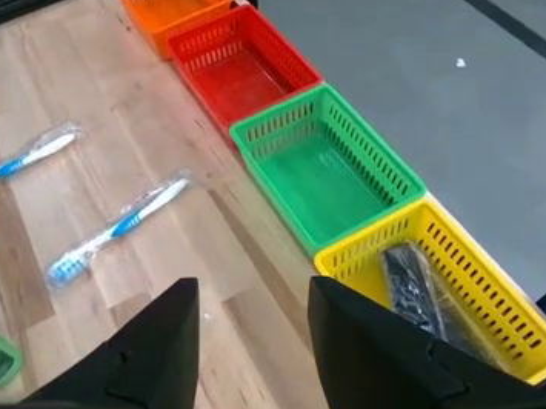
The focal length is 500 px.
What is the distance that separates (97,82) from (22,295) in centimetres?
28.0

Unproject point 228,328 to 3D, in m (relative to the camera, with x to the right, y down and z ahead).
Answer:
(-0.039, 0.105, 0.420)

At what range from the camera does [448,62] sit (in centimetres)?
181.5

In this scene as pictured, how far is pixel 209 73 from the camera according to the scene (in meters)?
0.59

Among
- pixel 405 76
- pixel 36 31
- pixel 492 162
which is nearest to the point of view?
pixel 36 31

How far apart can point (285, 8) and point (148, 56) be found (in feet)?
4.99

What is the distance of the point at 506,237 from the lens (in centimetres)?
142.1

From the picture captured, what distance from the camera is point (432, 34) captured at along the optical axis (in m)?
1.89

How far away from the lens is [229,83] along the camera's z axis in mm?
578

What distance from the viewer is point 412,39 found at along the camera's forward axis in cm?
188.5

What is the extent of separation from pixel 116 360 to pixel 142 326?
0.01 meters

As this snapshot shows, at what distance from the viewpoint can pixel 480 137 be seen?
1621 millimetres

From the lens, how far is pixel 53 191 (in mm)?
499

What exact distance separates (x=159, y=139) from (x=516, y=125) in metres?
1.43

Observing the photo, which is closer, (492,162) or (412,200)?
(412,200)

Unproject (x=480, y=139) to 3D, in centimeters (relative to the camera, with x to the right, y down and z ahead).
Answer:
(63.1, -20.1, 161.7)

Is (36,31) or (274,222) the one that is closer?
(274,222)

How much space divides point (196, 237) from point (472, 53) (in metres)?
1.67

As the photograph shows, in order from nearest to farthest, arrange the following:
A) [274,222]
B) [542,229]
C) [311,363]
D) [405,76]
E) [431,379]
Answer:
[431,379]
[311,363]
[274,222]
[542,229]
[405,76]

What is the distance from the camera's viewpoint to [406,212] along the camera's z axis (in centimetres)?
42.2

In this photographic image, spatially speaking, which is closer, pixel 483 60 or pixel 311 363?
pixel 311 363

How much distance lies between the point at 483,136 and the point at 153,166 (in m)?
1.36

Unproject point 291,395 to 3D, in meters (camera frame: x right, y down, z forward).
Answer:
(0.013, 0.149, 0.391)
